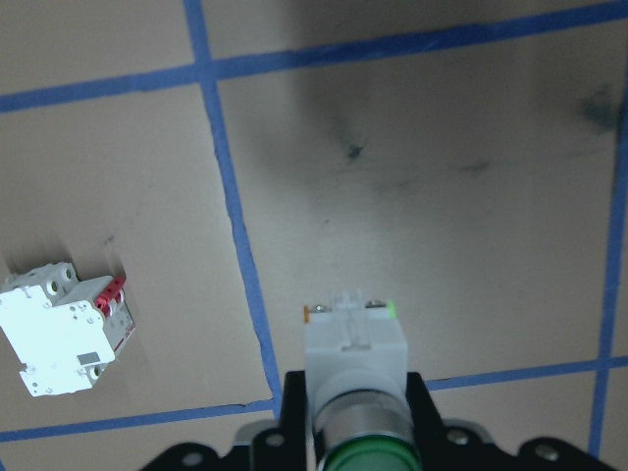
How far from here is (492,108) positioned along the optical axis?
266 millimetres

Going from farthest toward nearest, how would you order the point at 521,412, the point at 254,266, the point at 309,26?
1. the point at 521,412
2. the point at 254,266
3. the point at 309,26

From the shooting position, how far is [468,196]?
0.937ft

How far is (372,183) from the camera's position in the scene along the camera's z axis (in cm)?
28.2

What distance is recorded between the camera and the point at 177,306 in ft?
1.026

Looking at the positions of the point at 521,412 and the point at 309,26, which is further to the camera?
the point at 521,412

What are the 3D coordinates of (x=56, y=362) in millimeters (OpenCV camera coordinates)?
(-167, 82, 286)

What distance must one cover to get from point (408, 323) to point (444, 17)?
0.195 m

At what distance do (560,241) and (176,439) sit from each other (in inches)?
12.50

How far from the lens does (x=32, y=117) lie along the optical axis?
0.266m

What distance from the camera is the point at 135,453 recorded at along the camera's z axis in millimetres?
360

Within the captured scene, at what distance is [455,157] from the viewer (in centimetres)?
27.7

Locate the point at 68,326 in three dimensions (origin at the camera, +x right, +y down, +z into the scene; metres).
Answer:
(-0.154, 0.057, 0.277)

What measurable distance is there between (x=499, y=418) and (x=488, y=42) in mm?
272

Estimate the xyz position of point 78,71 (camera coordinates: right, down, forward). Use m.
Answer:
(-0.137, -0.092, 0.257)

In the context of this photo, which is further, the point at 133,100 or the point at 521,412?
the point at 521,412

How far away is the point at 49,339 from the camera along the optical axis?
0.919ft

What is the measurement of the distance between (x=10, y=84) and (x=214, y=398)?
24.6 cm

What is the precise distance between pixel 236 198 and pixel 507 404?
0.836ft

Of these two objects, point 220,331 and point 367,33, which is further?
point 220,331

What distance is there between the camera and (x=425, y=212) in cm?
28.9

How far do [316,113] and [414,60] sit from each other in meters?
0.063

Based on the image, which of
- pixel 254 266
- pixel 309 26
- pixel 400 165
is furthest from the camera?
pixel 254 266
